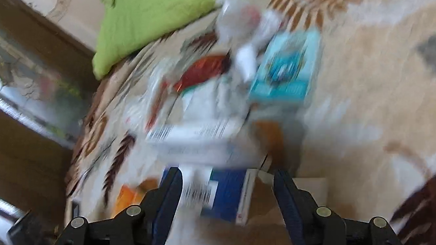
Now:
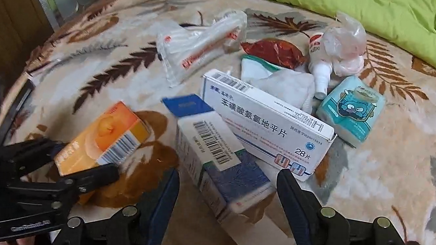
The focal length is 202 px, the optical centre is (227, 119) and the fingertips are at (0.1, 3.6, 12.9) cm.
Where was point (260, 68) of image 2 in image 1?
[193, 95]
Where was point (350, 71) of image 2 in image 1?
[267, 35]
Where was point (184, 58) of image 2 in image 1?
[145, 126]
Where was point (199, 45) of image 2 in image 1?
[148, 109]
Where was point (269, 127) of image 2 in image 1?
[196, 153]
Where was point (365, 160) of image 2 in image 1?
[327, 112]
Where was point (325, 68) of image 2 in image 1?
[244, 52]
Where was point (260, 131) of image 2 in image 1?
[196, 159]
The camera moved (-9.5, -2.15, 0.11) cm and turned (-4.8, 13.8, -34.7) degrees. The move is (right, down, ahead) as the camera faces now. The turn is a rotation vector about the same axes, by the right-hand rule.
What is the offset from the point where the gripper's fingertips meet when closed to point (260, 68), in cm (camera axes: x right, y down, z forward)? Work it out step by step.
Same point in image 1: (193, 95)
Lens distortion: small
Without the rotation = (193, 95) rotated by (4.8, -13.8, 34.7) degrees = (169, 45)
Disparity in x = 169 - 260 = -91 px
Pixels from centre = 169 - 227 = -58 px
Depth = (focal length * move right - pixels from centre * move ahead) / disparity = (202 * (-9.5) - (-58) * 0.11) / (-91) = (-1919 - (-6.38)) / (-91) = -1912.62 / (-91) = 21.0 cm
Right of the camera ~ 3.5 cm
Down from the camera ~ -5.5 cm
Offset = (right, down, depth) - fingertips = (3.5, -5.5, 21.0) - (0.1, 3.6, 12.9) = (3.4, -9.1, 8.1) cm
Between the fingers? no
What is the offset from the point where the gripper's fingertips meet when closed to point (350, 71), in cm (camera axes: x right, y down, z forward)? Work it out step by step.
Same point in image 1: (267, 35)
Lens distortion: too large to triangulate
Depth ~ 19.1 cm
Right of the camera ~ 13.8 cm
Down from the camera ~ -5.4 cm
Offset = (right, down, depth) - fingertips = (13.8, -5.4, 19.1) - (0.1, 3.6, 12.9) = (13.7, -9.0, 6.2) cm
Between the fingers? no
